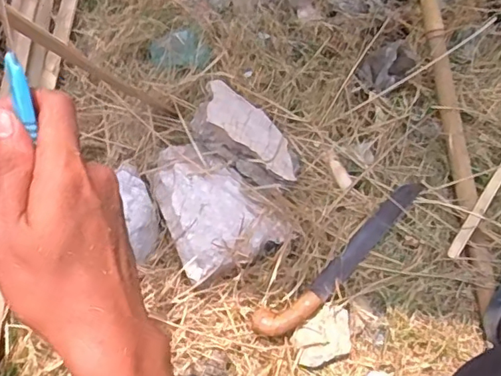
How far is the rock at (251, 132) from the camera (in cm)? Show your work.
Opposite edges: (199, 105), (297, 178)
Real span ≈ 17.7 cm
Span in the image = √((297 − 199)² + (178 − 105)²) = 122 px
Focal length ≈ 530 px
Distance = focal length × real span ÷ span in the image = 530 × 17.7 ÷ 122 = 76.9 cm
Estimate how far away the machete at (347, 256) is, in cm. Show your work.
Opposite edges: (257, 332), (423, 188)
Real span ≈ 31.0 cm
Span in the image = √((423 − 257)² + (332 − 188)²) = 220 px
Distance = focal length × real span ÷ span in the image = 530 × 31.0 ÷ 220 = 74.7 cm
